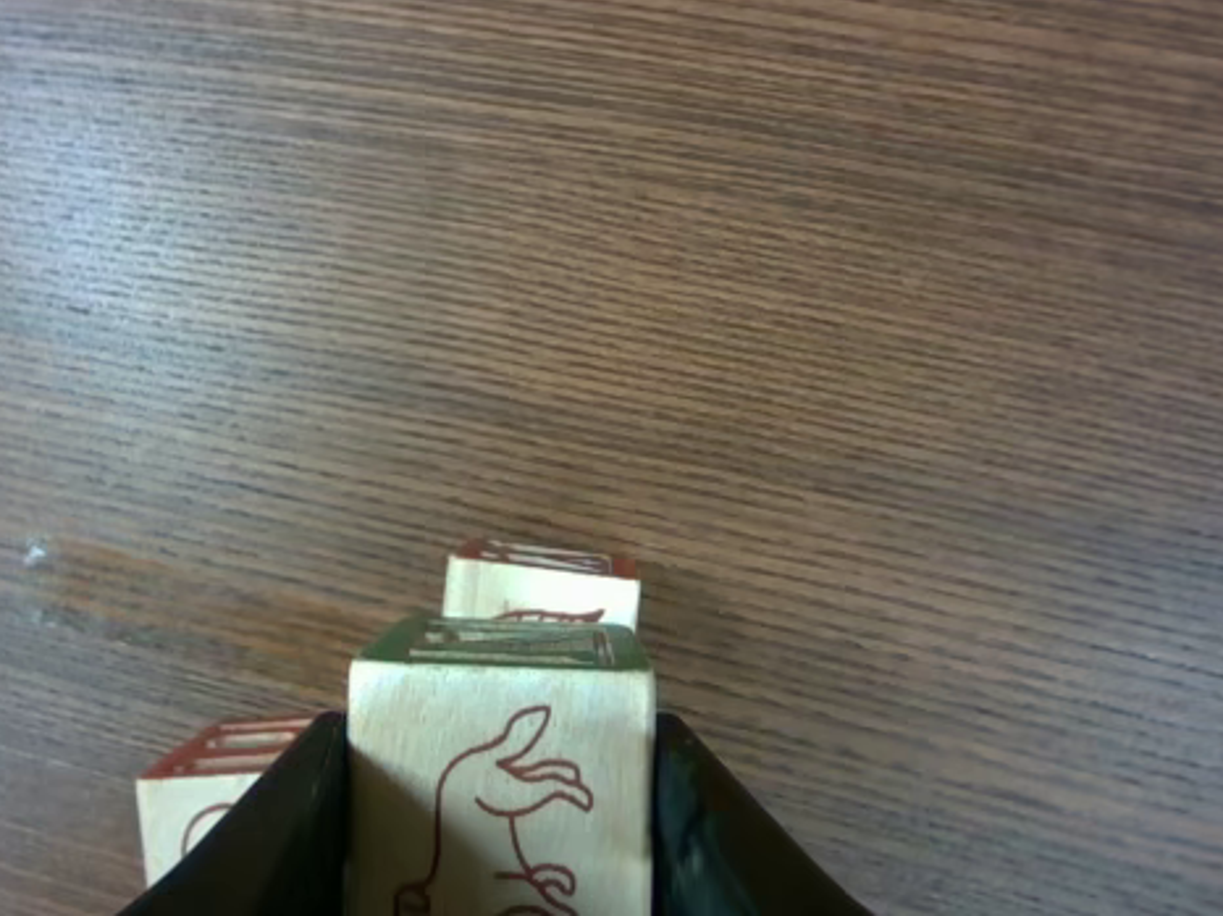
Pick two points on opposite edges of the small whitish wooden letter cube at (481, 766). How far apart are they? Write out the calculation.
Actual size ≈ 2.9 cm
Opposite edges: (352, 766), (649, 766)
Apparent size = 649 - 352 = 297 px
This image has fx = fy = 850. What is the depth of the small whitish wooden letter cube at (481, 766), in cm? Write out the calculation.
Distance from the camera = focal length × actual size / apparent size = 850 × 2.9 / 297 = 8.3 cm
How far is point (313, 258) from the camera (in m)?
0.166
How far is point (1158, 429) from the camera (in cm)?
15.0
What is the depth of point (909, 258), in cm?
15.5
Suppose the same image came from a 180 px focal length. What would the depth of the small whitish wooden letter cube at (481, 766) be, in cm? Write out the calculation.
Distance from the camera = focal length × actual size / apparent size = 180 × 2.9 / 297 = 1.8 cm
